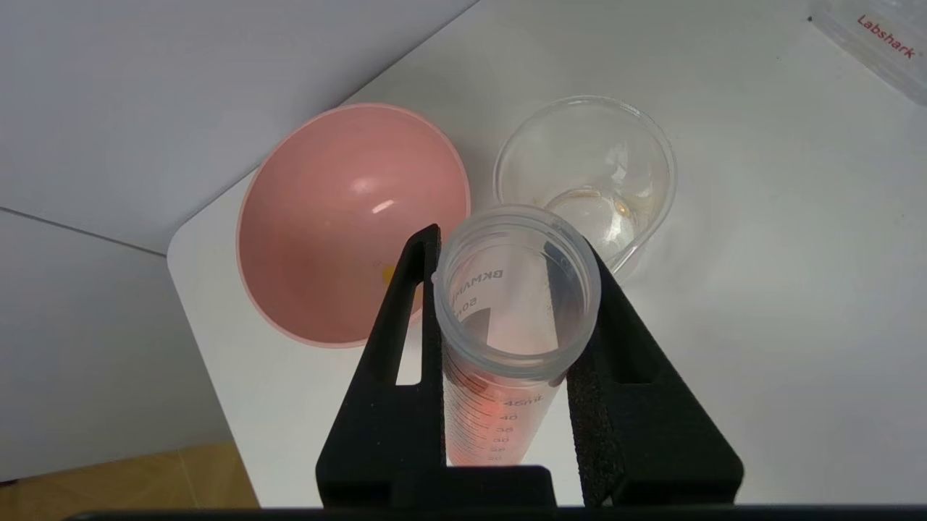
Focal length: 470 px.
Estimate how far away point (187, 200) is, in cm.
38.2
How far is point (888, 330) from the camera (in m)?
0.255
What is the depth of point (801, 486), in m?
0.250
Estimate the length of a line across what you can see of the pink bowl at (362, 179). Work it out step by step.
Real span ≈ 15.0 cm
Opposite edges: (262, 314), (423, 118)
Span in pixels = √((423 − 262)² + (314 − 118)²) = 254 px
